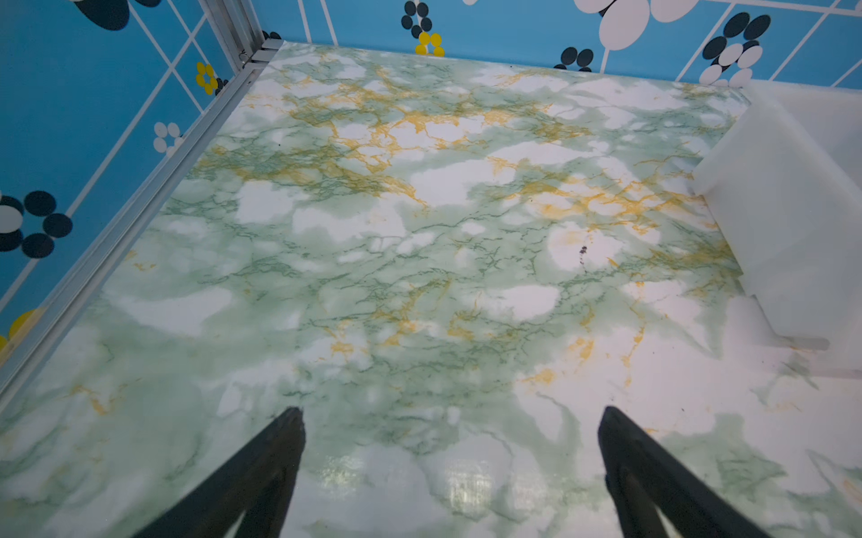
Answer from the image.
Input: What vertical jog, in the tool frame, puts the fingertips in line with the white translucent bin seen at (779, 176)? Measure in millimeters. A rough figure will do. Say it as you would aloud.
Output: thirty-nine millimetres up
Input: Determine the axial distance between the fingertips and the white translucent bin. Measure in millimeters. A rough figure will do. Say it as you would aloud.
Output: one hundred thirty-six millimetres
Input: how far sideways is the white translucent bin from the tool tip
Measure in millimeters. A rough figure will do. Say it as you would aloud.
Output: two hundred twenty-four millimetres to the right
